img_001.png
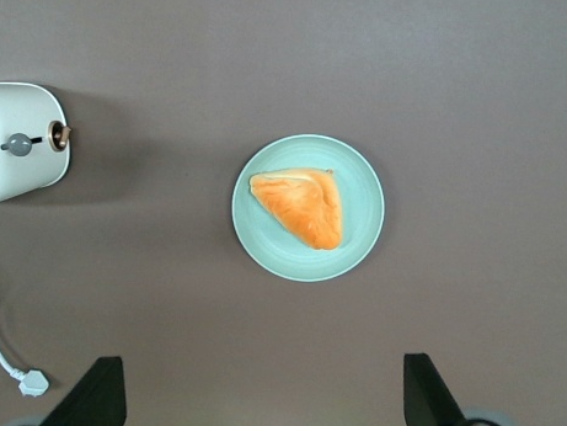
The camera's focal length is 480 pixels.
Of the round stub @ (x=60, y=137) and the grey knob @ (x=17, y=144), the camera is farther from the round stub.
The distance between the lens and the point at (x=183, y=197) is 65 centimetres.
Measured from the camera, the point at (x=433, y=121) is 60 centimetres away.
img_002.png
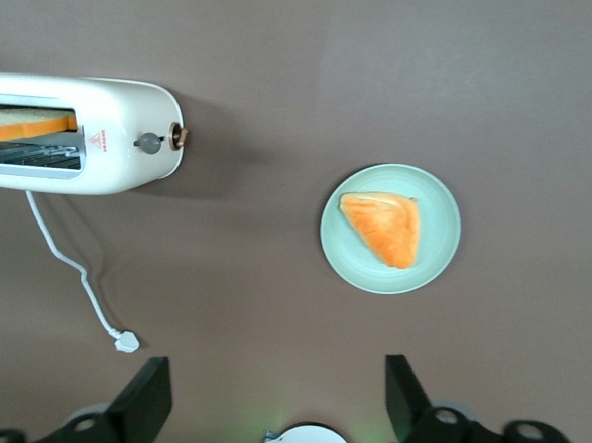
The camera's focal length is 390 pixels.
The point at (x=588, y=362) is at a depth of 61 centimetres.
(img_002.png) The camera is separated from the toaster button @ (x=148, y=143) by 44 centimetres.
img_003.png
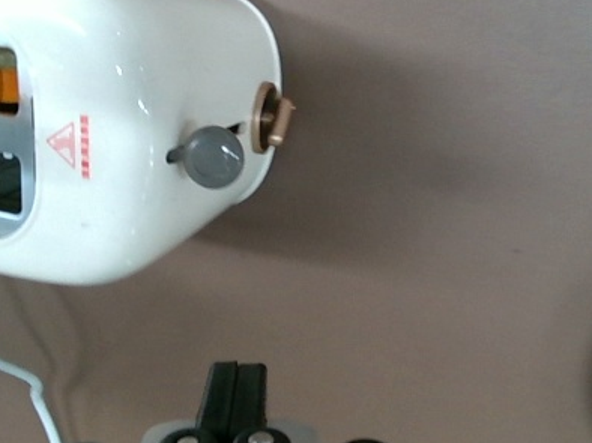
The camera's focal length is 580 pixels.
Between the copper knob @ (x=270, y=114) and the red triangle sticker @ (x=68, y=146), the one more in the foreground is the red triangle sticker.
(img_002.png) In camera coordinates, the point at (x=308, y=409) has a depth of 69 centimetres.
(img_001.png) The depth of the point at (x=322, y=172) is 61 centimetres.
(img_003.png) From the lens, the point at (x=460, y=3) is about 30 centimetres away.
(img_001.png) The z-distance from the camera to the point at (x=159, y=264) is 67 centimetres.
